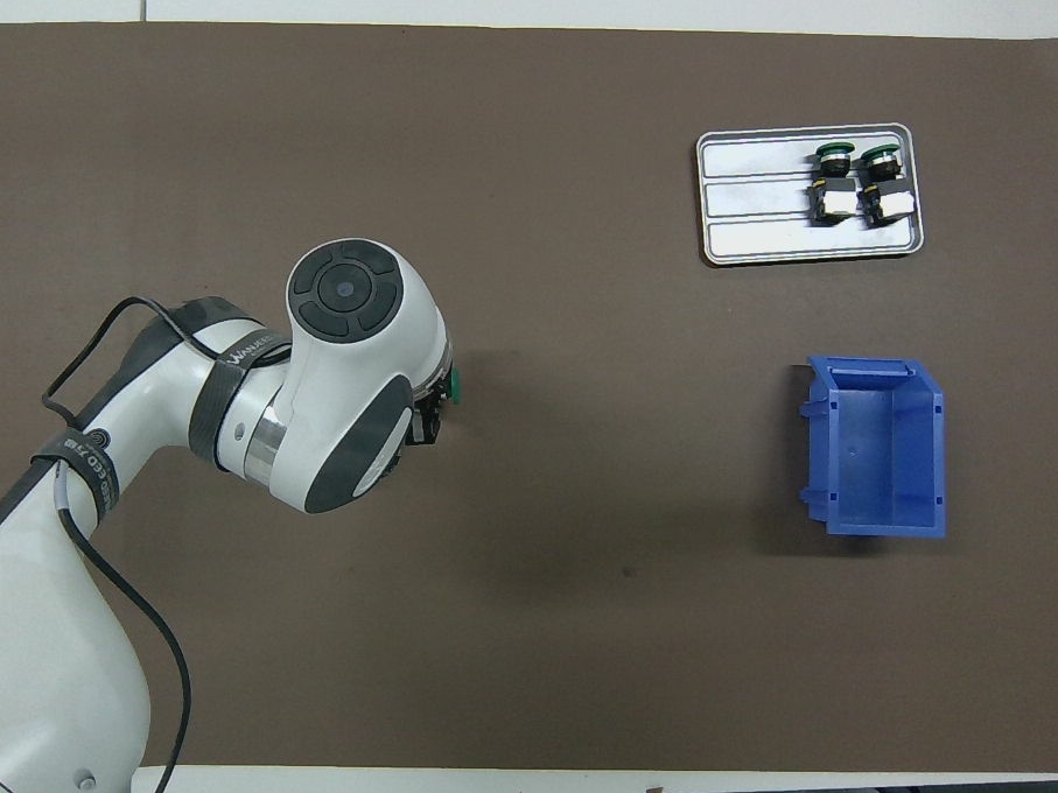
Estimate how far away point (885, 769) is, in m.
0.819
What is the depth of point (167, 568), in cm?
83.8
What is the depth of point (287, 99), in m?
0.883
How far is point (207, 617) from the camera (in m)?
0.832
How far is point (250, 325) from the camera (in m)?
0.531
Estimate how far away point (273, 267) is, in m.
0.865
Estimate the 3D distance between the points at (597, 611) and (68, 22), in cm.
86.6
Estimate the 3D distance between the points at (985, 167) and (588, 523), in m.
0.587
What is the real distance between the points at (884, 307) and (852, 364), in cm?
8.6
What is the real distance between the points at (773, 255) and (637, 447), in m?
0.256
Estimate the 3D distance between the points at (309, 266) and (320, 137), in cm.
45.6
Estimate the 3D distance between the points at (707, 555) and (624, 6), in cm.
60.9
